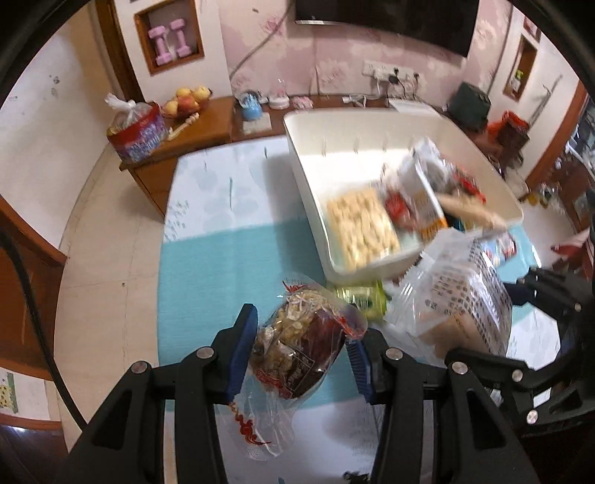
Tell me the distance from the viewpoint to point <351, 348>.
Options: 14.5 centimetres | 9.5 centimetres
9.5 centimetres
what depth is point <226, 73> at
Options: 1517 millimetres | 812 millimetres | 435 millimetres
812 millimetres
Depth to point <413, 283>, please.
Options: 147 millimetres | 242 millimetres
147 millimetres
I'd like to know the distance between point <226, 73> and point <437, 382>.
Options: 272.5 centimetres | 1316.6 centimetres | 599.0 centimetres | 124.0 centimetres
124.0 centimetres
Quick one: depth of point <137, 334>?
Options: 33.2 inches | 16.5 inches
33.2 inches
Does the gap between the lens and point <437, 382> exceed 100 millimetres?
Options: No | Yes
No
